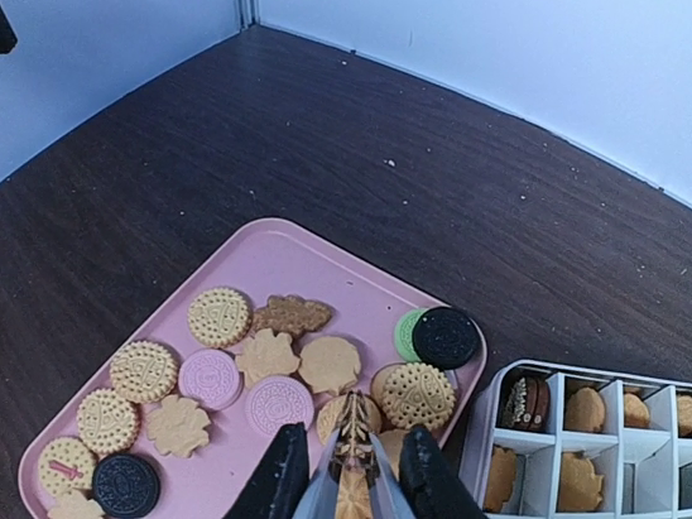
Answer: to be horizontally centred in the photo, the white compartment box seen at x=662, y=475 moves left.
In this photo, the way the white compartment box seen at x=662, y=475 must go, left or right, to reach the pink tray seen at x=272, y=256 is left.
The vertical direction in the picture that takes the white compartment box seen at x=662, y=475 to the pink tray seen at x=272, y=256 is up.
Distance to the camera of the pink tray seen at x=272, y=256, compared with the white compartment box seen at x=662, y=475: farther.
